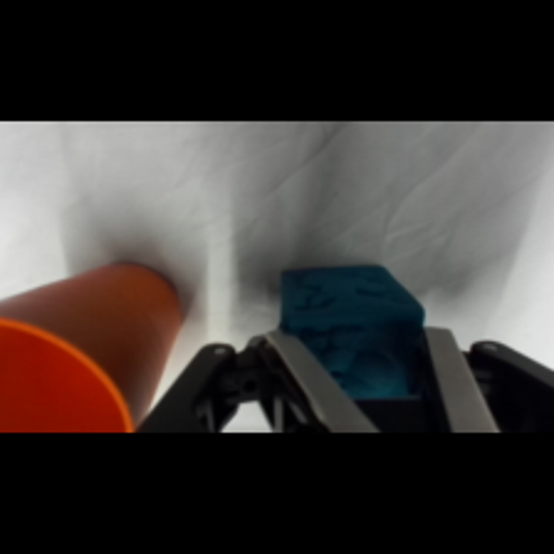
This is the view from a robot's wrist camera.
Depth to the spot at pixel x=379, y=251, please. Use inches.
Estimated at 6.1 in.
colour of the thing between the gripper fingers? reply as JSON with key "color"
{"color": "blue"}
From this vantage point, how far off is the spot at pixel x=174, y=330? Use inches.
6.1 in, roughly.
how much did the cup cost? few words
Can't tell from a photo.
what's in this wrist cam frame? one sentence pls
A gripper has its two fingers around a blue block over a white, wrinkled surface, with an orange cup at the lower left.
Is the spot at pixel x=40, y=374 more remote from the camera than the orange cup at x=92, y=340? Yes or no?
Yes
